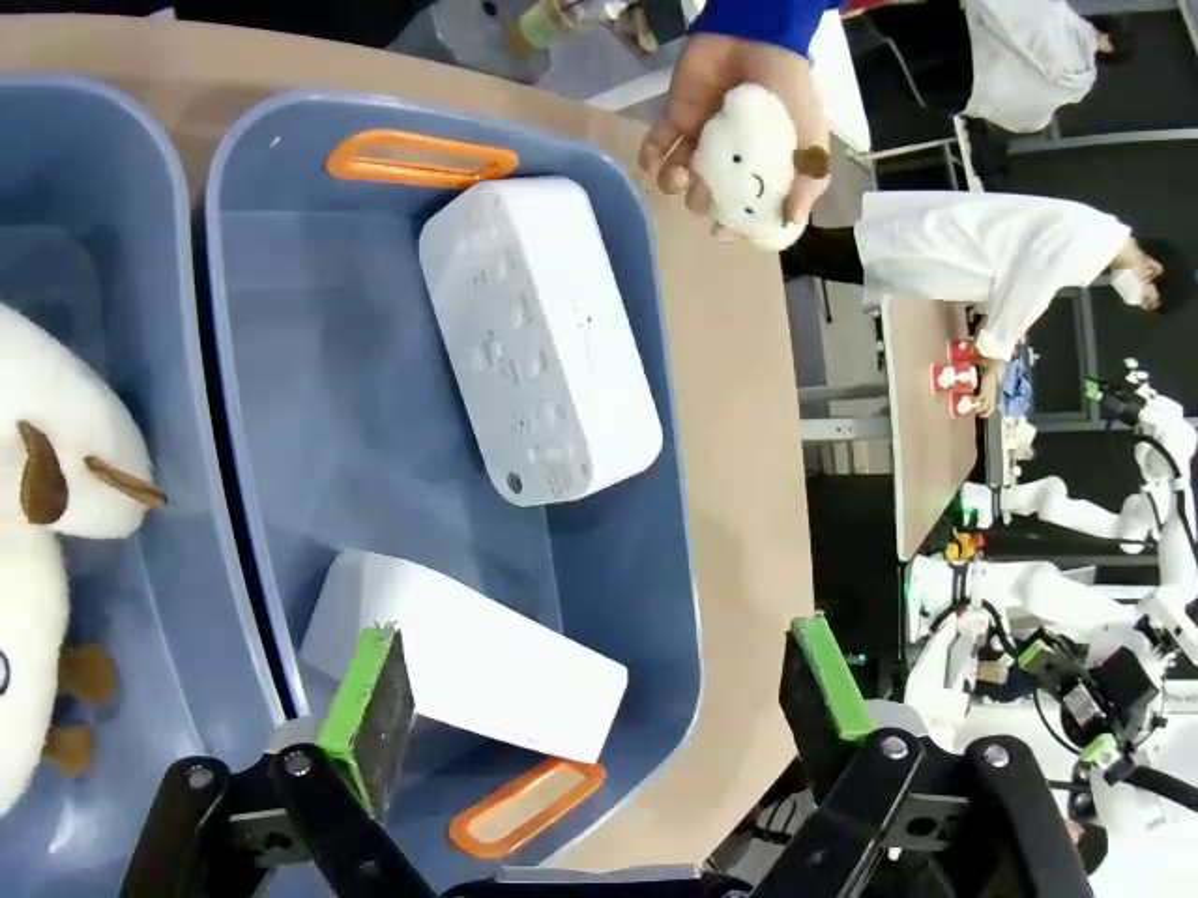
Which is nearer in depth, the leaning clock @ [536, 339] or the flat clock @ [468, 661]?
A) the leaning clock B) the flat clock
B)
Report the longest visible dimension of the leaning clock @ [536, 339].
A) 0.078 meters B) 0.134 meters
B)
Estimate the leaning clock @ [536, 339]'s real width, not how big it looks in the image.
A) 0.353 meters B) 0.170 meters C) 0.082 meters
C)
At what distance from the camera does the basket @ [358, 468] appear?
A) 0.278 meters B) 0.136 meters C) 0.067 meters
A)
